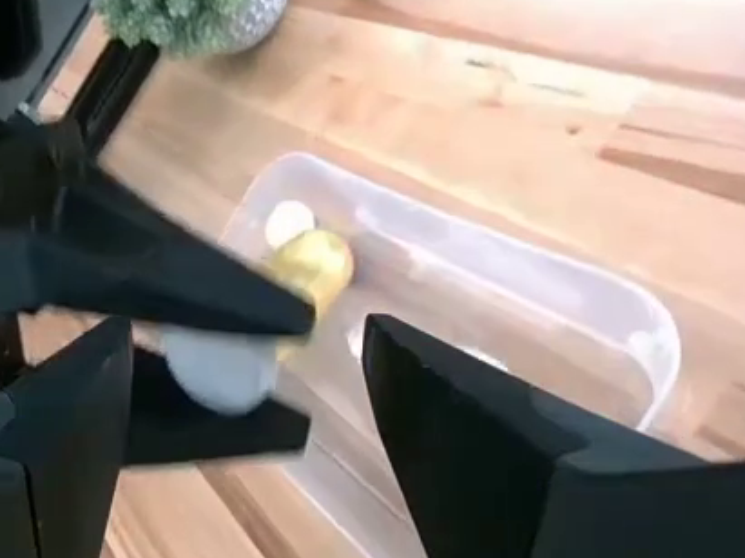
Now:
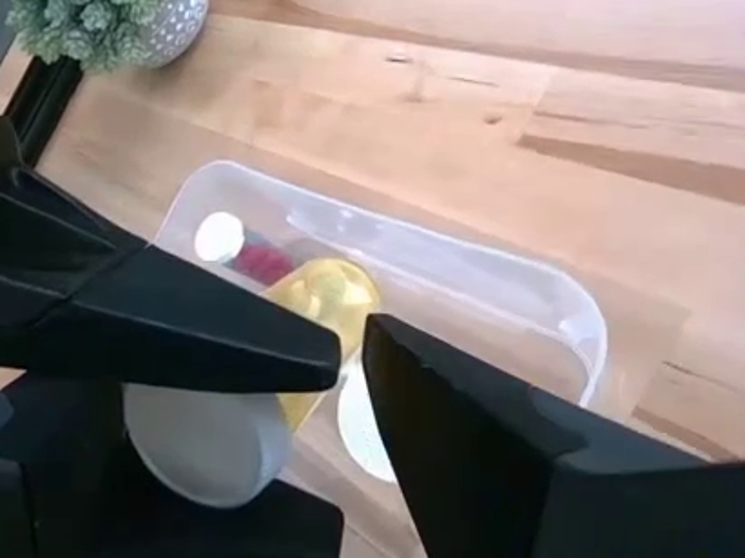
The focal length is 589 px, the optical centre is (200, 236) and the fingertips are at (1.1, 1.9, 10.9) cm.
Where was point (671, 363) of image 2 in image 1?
[742, 385]
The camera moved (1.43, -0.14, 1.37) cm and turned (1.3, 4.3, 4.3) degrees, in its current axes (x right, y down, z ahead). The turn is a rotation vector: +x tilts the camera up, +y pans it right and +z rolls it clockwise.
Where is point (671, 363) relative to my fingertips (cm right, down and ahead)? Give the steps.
Same point in image 1: (742, 385)
Lens distortion: small
With the camera's turn undone = (742, 385) rotated by (-1.3, -4.3, -4.3) degrees = (677, 352)
Shift in y = 352 − 363 = -11 px
Pixels from centre = 352 − 236 = 116 px
Depth = (focal length × move down − pixels from centre × move ahead) ÷ shift = (589 × (-0.14) − 116 × 1.37) ÷ (-11) = (-82.46 − 158.92) ÷ (-11) = -241.38 ÷ (-11) = 21.9 cm
Right of the camera ≈ 17.7 cm
Down from the camera ≈ 4.8 cm
Offset = (right, down, depth) − fingertips = (17.7, 4.8, 21.9) − (1.1, 1.9, 10.9) = (16.6, 2.9, 11.0) cm
Between the fingers? no
